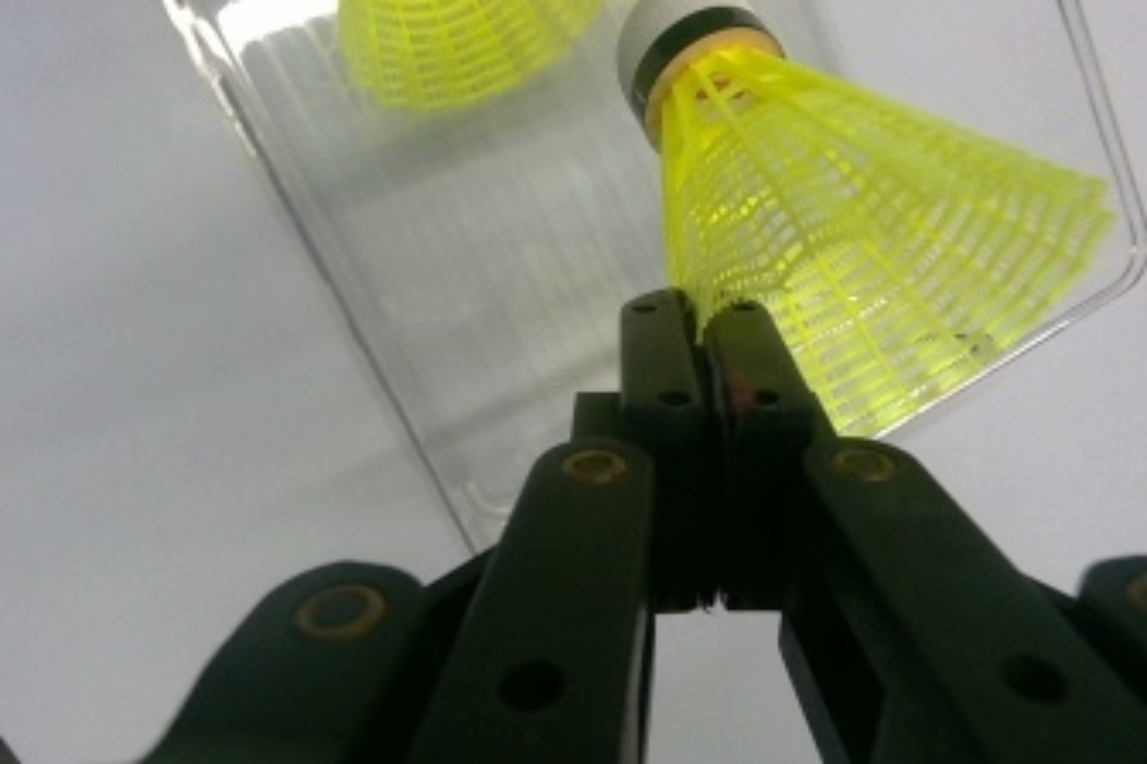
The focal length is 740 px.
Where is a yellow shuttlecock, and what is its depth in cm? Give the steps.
Pixel: (445, 49)
Endpoints: (343, 49), (564, 49)
Size in the image = 564 − 343 = 221 px
True size ≈ 5.3 cm
Depth = focal length × true size ÷ size in the image = 740 × 5.3 ÷ 221 = 17.7 cm
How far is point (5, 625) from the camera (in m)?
0.168
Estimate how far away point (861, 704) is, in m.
0.073
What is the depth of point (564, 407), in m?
0.202
